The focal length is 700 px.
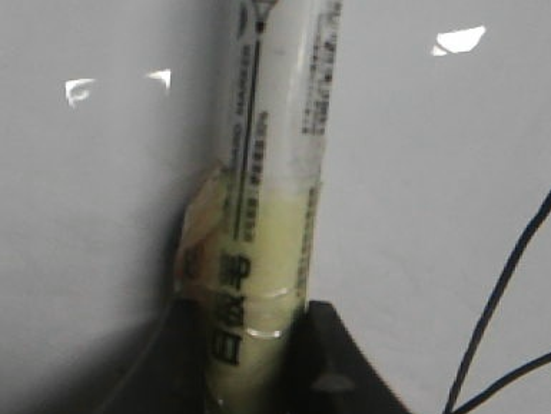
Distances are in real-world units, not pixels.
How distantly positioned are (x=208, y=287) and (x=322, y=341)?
21 mm

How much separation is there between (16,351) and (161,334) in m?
0.038

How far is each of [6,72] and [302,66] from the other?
0.162 feet

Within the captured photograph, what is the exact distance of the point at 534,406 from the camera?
162 millimetres

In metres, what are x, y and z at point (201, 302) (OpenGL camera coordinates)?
(-0.012, -0.015, -0.114)

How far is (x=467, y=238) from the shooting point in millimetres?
146

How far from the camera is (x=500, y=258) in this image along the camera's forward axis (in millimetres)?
149

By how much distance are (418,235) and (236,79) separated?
5.9 cm

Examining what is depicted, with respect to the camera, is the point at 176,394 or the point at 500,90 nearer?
the point at 176,394

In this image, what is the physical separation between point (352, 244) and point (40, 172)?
60 mm

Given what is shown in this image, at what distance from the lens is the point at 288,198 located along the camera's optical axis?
0.104 meters

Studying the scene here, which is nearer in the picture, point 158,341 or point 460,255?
point 158,341

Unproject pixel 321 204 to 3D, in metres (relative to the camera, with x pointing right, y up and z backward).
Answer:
(0.009, 0.001, -0.135)

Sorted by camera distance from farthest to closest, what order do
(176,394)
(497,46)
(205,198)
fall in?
(497,46) > (205,198) > (176,394)

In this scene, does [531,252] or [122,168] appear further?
[531,252]

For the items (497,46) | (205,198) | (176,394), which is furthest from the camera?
(497,46)

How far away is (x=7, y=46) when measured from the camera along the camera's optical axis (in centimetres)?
11.1

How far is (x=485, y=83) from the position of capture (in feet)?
0.451

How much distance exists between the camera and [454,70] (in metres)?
0.135

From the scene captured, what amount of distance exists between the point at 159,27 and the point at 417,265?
0.069 m

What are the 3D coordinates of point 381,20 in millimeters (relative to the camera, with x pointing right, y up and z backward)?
(19, 34, -128)

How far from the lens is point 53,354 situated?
12.6cm

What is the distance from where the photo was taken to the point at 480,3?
0.133m
